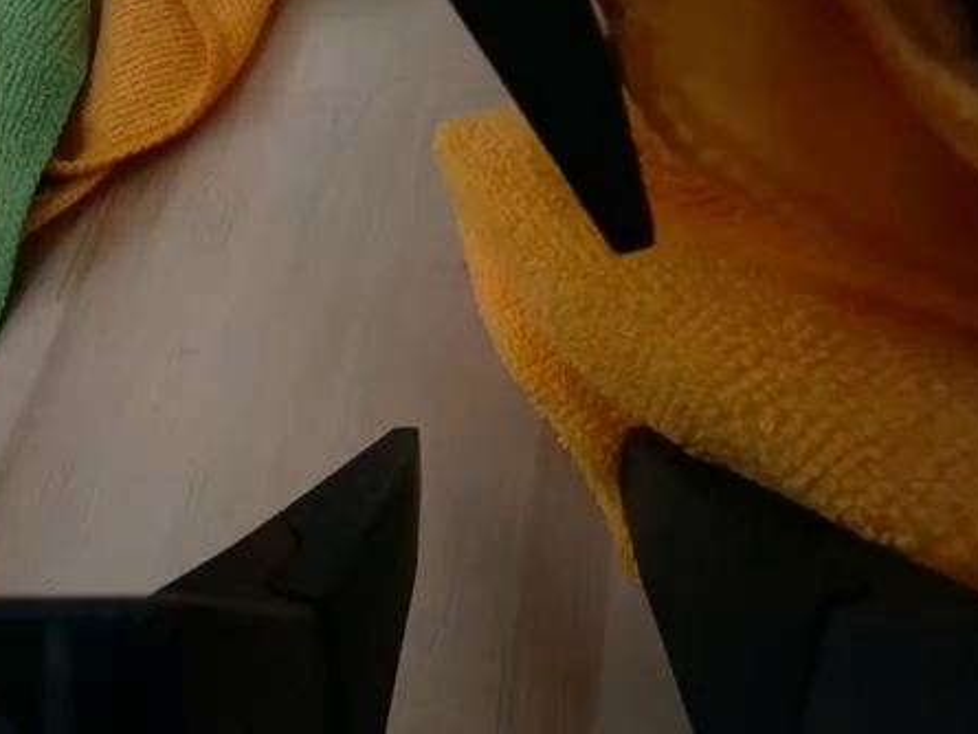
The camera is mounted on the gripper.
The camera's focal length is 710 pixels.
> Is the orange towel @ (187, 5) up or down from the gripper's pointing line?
up
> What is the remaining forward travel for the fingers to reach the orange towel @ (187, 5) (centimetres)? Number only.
10.8
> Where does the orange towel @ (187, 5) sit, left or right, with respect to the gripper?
left
